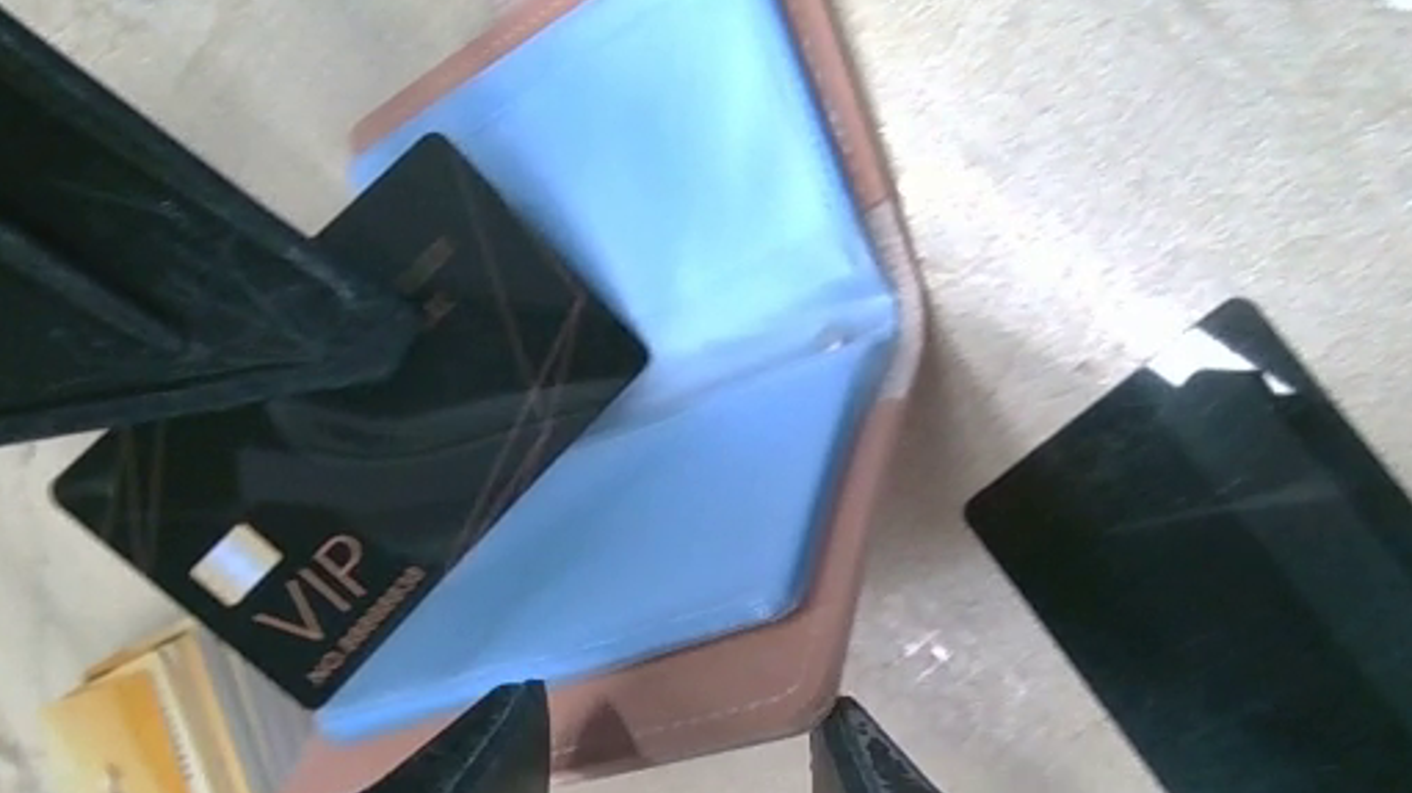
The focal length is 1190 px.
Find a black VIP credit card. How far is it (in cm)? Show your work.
Position in the image: (294, 509)
Edges: (180, 601), (539, 242)
Size in pixels = √((539 − 180)² + (601 − 242)²) = 508 px
True size ≈ 8.3 cm
Depth = focal length × true size / size in pixels = 1190 × 8.3 / 508 = 19.4 cm
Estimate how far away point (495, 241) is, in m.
0.20
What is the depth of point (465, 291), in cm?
19.9
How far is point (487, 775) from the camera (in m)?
0.11
